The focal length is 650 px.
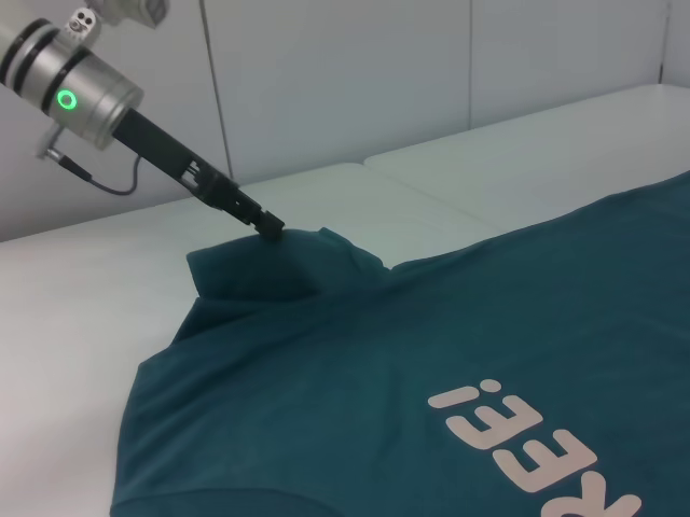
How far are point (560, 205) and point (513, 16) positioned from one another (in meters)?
0.416

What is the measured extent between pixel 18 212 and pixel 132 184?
0.134 m

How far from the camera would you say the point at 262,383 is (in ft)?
1.535

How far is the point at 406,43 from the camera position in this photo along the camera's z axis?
3.054ft

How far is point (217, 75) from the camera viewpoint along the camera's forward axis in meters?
0.825

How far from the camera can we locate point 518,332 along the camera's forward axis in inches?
19.65

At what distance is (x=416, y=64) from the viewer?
3.117 ft

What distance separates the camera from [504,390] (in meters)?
0.438

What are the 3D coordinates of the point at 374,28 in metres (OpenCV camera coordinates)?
(0.031, -0.318, 0.899)

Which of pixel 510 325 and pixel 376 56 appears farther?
pixel 376 56

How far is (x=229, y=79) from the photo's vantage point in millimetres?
833

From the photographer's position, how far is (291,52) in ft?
2.810

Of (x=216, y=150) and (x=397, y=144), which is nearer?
(x=216, y=150)

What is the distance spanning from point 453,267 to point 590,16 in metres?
0.674

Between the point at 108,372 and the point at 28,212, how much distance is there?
380mm

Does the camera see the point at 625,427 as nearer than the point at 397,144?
Yes

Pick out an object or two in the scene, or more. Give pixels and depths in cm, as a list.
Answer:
- sleeve (271, 270): 55.8 cm
- pale wall (431, 65): 96.3 cm

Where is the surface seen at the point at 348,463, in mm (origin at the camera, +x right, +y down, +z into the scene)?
(-2, 121, 390)
